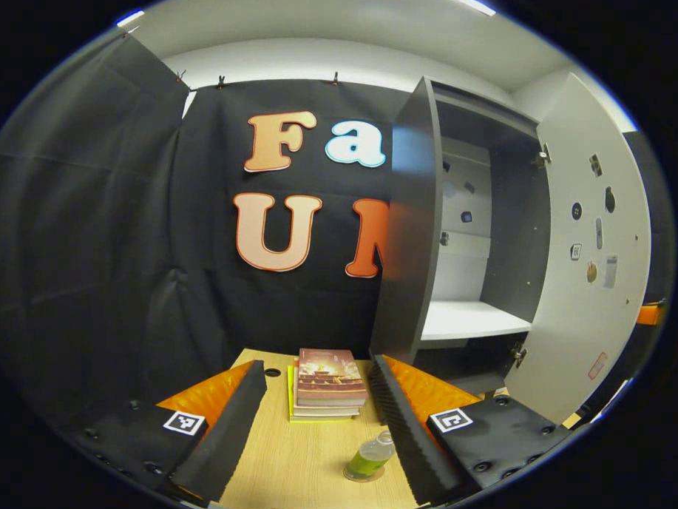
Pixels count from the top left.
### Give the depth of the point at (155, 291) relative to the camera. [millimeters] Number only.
667

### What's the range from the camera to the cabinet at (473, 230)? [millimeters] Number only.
714

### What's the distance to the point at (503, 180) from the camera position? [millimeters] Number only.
627

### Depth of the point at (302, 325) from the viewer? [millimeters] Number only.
896

